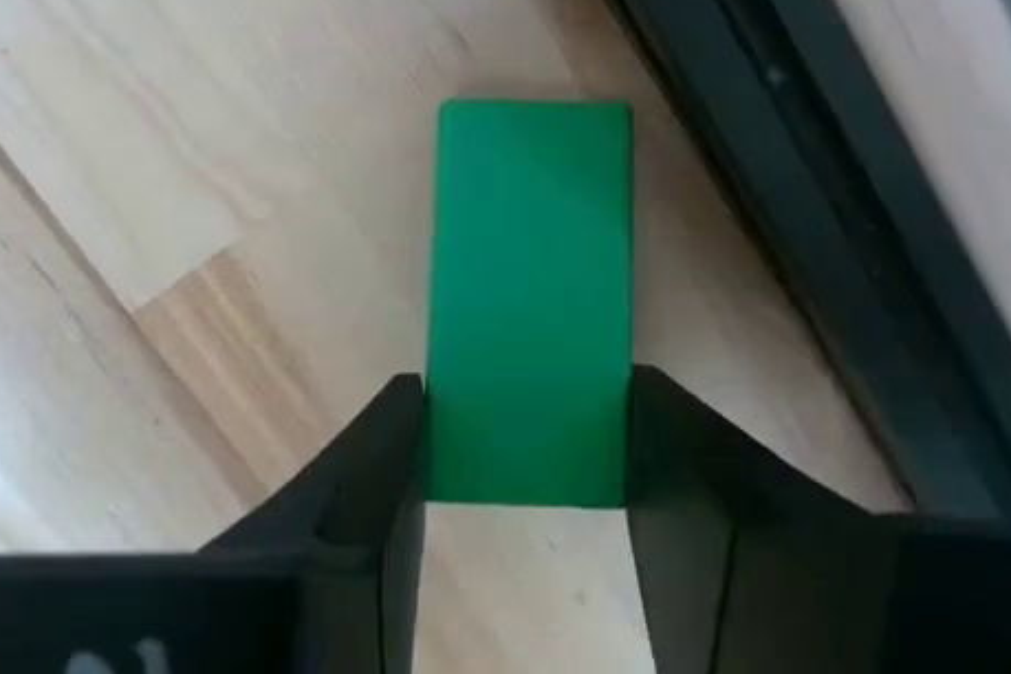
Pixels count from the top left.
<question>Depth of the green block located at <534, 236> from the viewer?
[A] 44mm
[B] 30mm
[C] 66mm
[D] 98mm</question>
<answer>[D]</answer>
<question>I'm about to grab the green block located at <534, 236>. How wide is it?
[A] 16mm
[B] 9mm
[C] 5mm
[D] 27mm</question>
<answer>[D]</answer>
